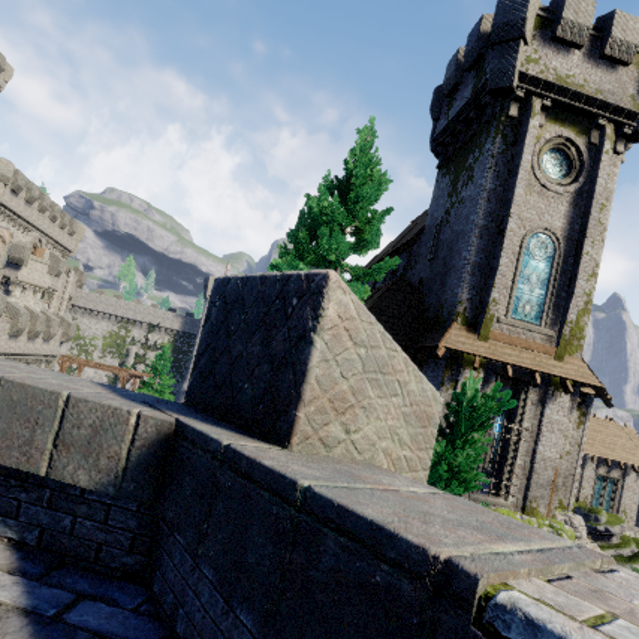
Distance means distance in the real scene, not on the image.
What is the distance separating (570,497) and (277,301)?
2460 cm

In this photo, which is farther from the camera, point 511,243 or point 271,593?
point 511,243

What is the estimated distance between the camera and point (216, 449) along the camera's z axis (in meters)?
2.27

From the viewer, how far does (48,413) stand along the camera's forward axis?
8.94 feet

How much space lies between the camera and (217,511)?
6.97 feet

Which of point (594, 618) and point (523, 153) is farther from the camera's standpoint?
point (523, 153)

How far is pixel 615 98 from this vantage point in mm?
20609

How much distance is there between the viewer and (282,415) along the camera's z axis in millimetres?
2539

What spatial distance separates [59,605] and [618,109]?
24837 mm

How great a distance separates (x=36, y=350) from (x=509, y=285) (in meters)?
35.4

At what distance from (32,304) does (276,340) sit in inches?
2055

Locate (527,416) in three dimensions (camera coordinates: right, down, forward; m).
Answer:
(8.32, 3.97, 19.25)

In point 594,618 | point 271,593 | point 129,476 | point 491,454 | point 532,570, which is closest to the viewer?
point 594,618

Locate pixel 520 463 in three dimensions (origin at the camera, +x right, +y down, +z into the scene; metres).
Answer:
(7.98, 5.79, 19.02)

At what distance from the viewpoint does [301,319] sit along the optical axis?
2.63 metres

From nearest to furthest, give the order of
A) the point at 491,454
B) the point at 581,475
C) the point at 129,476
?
the point at 129,476 < the point at 491,454 < the point at 581,475

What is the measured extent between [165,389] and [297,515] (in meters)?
60.4

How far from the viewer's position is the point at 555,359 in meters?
19.6

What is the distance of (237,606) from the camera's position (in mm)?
1956

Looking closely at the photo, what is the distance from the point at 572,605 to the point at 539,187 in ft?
71.0

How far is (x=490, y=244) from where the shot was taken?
19825 mm

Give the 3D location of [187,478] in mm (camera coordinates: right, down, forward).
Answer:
(-681, 824, 2403)

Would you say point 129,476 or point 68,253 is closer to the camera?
point 129,476
